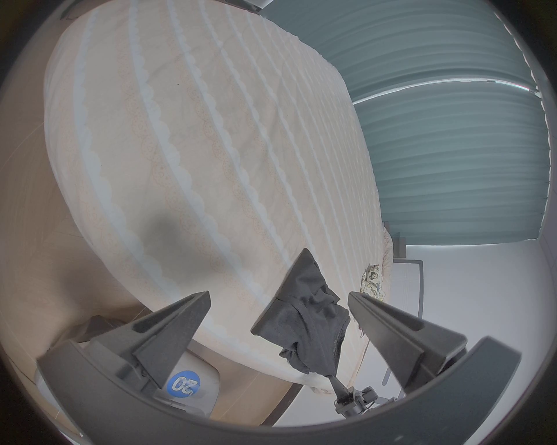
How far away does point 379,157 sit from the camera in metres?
1.276

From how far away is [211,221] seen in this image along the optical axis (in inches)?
6.40

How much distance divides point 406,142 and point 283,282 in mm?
1666

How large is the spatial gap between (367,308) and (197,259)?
0.158 meters

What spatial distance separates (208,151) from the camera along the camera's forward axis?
15.9 cm

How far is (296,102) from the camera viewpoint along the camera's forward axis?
0.305m

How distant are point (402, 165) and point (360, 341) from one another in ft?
5.216

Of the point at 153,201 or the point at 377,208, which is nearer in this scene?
the point at 153,201

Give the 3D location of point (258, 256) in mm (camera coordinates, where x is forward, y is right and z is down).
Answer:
(211, -28, 48)

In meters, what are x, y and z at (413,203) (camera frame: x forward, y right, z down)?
(1.304, 1.495, -0.216)

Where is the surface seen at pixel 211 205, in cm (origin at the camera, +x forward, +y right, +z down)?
(16.4, -7.6, -2.0)

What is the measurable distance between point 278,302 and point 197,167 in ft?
0.707

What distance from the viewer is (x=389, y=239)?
1.326 m

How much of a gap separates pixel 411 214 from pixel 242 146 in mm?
1990

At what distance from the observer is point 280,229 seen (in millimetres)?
248

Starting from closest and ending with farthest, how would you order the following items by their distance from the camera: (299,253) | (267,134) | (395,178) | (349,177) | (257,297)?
(257,297) → (267,134) → (299,253) → (349,177) → (395,178)

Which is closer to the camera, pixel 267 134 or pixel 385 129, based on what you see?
pixel 267 134

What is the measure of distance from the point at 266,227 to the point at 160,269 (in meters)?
0.148

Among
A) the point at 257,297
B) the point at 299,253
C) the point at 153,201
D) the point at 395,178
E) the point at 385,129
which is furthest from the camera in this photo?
the point at 395,178

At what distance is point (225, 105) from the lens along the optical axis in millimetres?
172

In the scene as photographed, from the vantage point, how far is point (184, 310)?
6.5 centimetres

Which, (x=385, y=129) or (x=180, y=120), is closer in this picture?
(x=180, y=120)

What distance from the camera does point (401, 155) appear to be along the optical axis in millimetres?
1132
